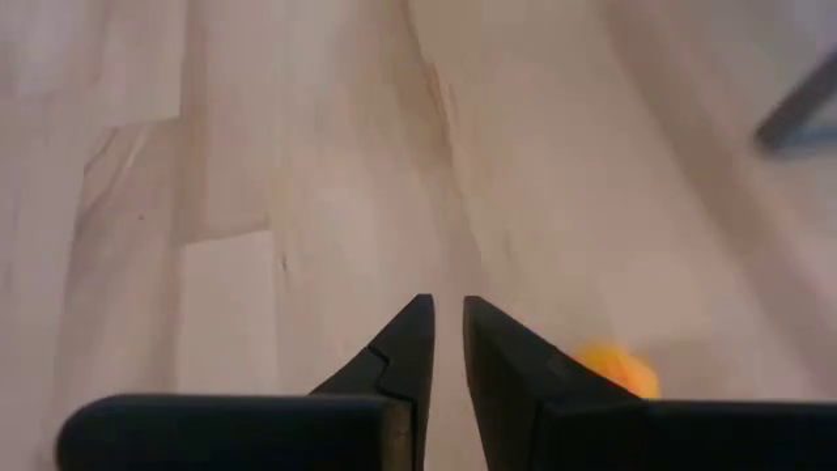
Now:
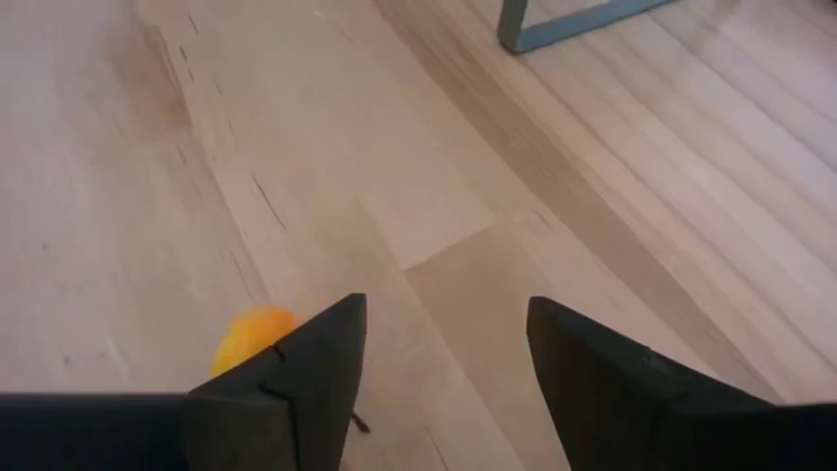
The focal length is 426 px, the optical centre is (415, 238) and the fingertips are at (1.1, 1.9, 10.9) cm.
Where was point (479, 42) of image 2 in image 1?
[735, 140]
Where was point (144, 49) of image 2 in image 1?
[417, 74]
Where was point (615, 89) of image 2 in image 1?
out of view
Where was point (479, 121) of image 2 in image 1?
[720, 223]
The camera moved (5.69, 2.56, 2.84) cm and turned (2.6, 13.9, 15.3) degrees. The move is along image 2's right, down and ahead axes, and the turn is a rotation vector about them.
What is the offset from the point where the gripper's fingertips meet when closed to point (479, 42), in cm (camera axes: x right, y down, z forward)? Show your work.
Same point in image 1: (735, 140)
Lens distortion: small
Without the rotation = (735, 140) rotated by (-2.6, -13.9, -15.3) degrees = (566, 114)
Shift in x = 566 − 479 = 87 px
Pixels from centre = 566 − 415 = 151 px
Depth = (focal length × move right − pixels from centre × move ahead) / shift = (426 × 5.69 − 151 × 2.84) / 87 = (2423.94 − 428.84) / 87 = 1995.1 / 87 = 22.9 cm
Right of the camera = (x − centre x) × depth / focal length = (479 − 415) × 22.9 / 426 = 3.4 cm
Down from the camera = (y − centre y) × depth / focal length = (42 − 238) × 22.9 / 426 = -10.5 cm
From the fingertips = (right, down, depth) − fingertips = (3.4, -10.5, 22.9) − (1.1, 1.9, 10.9) = (2.3, -12.4, 12.0) cm
Between the fingers? no
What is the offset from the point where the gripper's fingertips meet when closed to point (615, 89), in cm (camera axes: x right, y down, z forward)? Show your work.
Same point in image 1: out of view, so can't triangulate
Depth ≈ 21.7 cm
Right of the camera ≈ 10.3 cm
Down from the camera ≈ -7.7 cm
From the fingertips = (right, down, depth) − fingertips = (10.3, -7.7, 21.7) − (1.1, 1.9, 10.9) = (9.2, -9.6, 10.8) cm
Between the fingers? no
